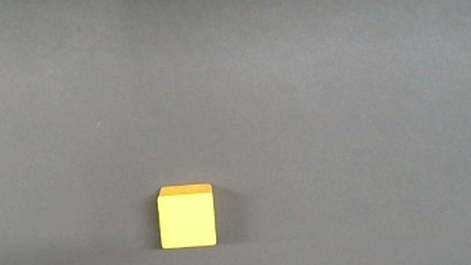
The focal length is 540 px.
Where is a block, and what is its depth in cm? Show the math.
Pixel: (186, 207)
Endpoints: (160, 218), (214, 214)
Size in pixels = √((214 - 160)² + (218 - 214)²) = 54 px
Actual size ≈ 4.9 cm
Depth = focal length · actual size / size in pixels = 540 · 4.9 / 54 = 49.0 cm
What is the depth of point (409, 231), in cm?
54.0
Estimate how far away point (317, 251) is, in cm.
54.8
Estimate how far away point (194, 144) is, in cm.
53.2
